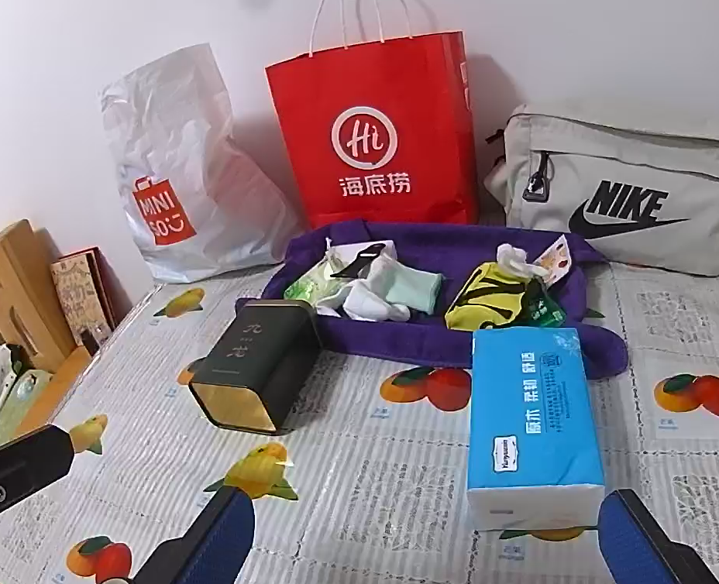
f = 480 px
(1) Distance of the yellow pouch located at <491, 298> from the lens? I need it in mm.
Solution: 456 mm
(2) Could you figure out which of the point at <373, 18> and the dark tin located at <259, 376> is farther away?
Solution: the point at <373, 18>
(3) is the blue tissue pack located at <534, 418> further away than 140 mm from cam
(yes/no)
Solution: yes
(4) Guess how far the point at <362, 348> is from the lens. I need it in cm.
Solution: 46.8 cm
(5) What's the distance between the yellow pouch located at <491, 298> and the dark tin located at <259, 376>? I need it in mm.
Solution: 233 mm
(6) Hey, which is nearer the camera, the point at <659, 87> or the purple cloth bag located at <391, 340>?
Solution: the purple cloth bag located at <391, 340>
